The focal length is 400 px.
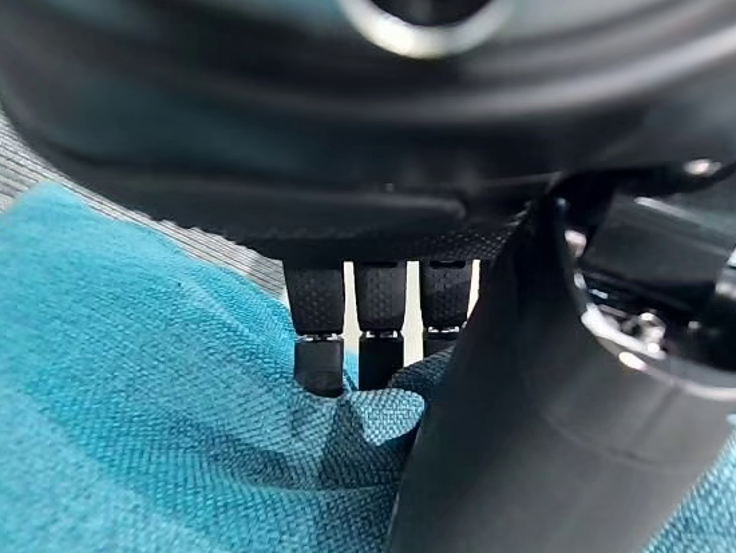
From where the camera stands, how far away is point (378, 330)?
14.2 centimetres

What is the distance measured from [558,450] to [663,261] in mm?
35

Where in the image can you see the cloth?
[137, 423]

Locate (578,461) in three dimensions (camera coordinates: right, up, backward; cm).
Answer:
(3.5, -3.1, -6.2)

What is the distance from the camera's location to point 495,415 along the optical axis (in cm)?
7.1

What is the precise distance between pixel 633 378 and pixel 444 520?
2.05 inches

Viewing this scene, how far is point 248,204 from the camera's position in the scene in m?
0.069

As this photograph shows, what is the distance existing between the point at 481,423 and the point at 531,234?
0.121 feet

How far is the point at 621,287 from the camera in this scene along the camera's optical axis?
0.063m

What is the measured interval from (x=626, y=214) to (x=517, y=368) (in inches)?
1.18

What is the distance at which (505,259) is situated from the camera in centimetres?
7.4

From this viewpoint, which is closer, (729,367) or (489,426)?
(729,367)

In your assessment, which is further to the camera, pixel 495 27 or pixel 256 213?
pixel 256 213

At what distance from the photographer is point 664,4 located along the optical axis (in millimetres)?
43

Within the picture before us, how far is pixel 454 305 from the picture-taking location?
0.425 feet

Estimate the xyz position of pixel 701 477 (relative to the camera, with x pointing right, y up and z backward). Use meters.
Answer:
(0.055, -0.033, -0.059)

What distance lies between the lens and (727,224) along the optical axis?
0.056 meters

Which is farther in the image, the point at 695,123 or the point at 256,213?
the point at 256,213
